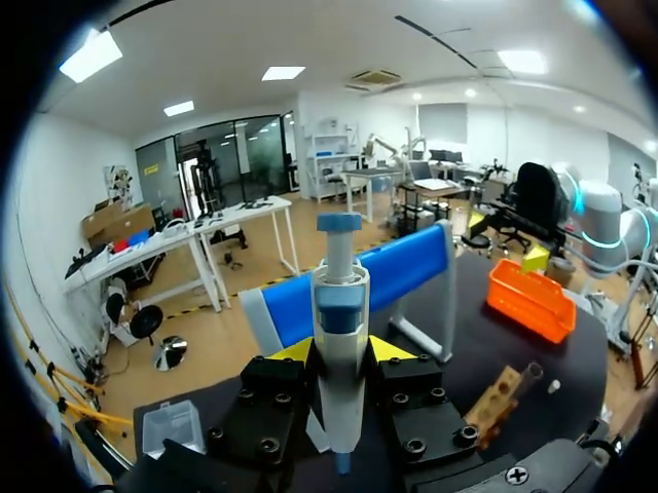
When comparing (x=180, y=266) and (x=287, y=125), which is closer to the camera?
(x=180, y=266)

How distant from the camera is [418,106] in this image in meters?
4.990

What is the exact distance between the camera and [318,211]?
3.938 metres

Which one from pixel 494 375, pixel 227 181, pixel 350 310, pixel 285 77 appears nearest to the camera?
pixel 350 310

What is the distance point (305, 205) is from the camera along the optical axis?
431.6 cm

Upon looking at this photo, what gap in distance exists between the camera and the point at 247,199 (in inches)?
205.60

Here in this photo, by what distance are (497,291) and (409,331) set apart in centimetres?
26.5

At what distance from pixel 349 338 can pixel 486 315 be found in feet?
1.779

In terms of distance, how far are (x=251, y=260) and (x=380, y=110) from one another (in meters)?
4.918

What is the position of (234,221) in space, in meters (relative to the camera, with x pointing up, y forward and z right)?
(0.260, 1.466, -0.770)

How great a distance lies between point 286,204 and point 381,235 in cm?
150.1

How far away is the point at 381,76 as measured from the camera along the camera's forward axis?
2.876m

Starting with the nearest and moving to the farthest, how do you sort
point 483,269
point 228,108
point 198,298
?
point 483,269 < point 198,298 < point 228,108

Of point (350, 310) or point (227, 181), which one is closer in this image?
point (350, 310)

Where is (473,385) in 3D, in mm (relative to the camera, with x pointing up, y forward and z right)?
(-249, 307, 258)

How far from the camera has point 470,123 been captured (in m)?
3.948

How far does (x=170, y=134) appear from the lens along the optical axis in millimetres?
3331

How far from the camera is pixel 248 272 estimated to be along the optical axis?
220.9 centimetres

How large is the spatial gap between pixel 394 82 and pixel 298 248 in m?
3.747

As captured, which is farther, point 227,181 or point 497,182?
point 227,181

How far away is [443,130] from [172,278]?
21.921 feet

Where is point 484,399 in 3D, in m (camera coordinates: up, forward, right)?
(-0.206, 0.212, 0.210)

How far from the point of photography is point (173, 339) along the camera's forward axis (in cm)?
129.1
